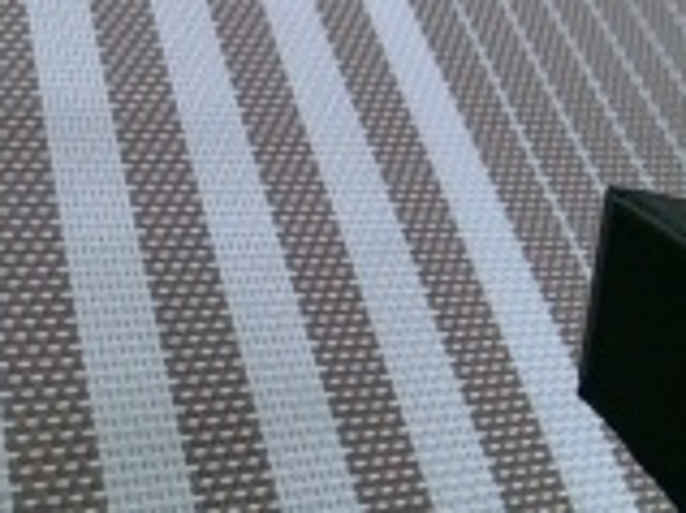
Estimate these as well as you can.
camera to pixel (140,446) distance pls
11.9 centimetres

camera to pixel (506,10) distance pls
20.3 centimetres

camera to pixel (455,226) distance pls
16.4 centimetres

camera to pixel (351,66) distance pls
17.4 centimetres

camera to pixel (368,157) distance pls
16.3 centimetres

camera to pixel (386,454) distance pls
13.4 centimetres

